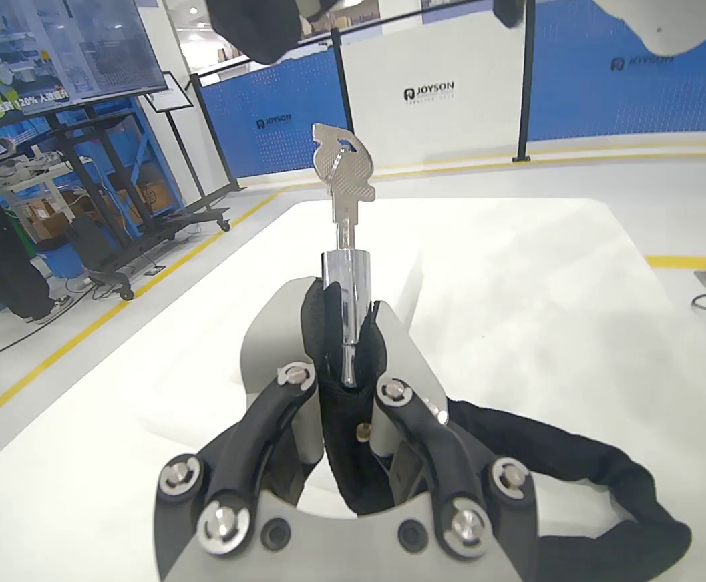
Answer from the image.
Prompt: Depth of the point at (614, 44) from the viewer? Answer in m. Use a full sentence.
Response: The range from the camera to the point at (614, 44) is 2.159 m.

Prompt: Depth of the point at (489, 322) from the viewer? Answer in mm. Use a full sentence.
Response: Measured from the camera, the point at (489, 322) is 330 mm away.

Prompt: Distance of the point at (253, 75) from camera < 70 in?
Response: No

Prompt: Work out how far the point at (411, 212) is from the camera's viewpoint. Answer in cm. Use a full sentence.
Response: The camera is separated from the point at (411, 212) by 60.7 cm.

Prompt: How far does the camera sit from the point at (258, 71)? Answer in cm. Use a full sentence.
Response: The z-distance from the camera to the point at (258, 71) is 302.6 cm.

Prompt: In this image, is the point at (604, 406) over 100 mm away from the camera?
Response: Yes

